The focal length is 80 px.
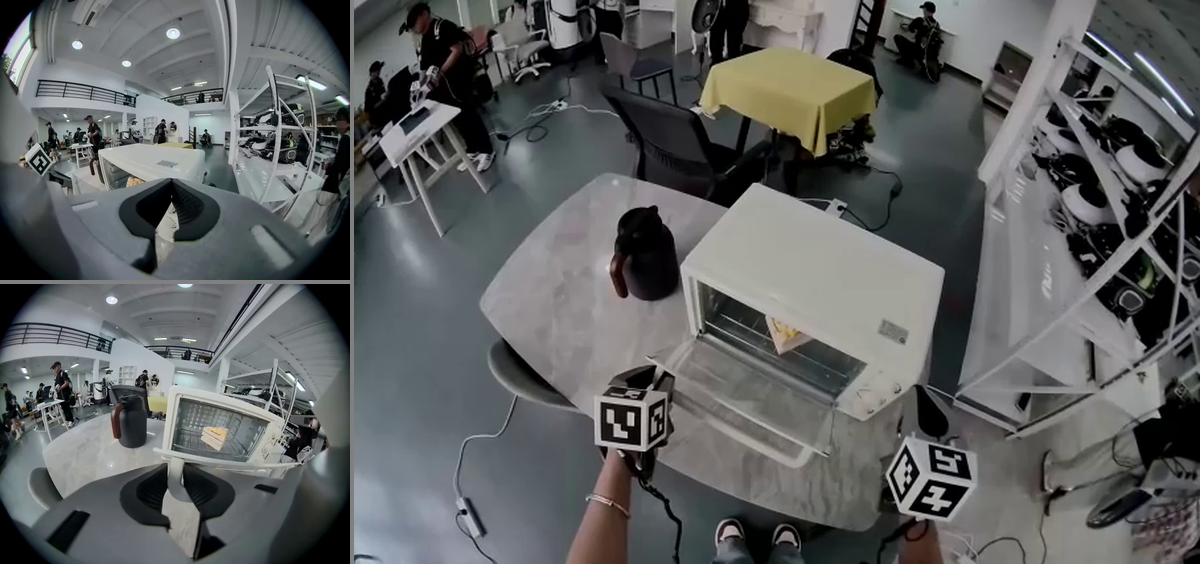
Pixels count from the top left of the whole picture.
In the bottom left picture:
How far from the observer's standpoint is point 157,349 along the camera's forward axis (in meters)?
3.904

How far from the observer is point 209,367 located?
390.5 centimetres

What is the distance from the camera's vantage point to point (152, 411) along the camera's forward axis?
1595 mm

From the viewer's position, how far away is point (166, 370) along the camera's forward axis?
3204 millimetres

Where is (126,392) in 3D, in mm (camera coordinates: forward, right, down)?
(740, -491, -317)

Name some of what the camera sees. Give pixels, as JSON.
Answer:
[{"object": "white door handle", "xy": [235, 462]}]

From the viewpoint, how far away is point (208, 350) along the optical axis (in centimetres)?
364.4

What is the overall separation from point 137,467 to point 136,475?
9.39 inches

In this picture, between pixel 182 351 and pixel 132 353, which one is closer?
pixel 132 353

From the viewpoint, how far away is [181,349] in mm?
3920

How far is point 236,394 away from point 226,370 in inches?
52.62

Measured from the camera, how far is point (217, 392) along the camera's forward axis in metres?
2.479

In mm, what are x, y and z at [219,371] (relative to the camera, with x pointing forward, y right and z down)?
(2279, 1482, -1743)

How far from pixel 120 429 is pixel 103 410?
138.05 inches

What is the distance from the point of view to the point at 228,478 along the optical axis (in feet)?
0.196

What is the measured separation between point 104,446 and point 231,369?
458.3 cm

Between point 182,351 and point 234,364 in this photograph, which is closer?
point 234,364

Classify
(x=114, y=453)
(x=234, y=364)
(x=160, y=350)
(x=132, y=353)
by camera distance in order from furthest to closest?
1. (x=160, y=350)
2. (x=132, y=353)
3. (x=234, y=364)
4. (x=114, y=453)
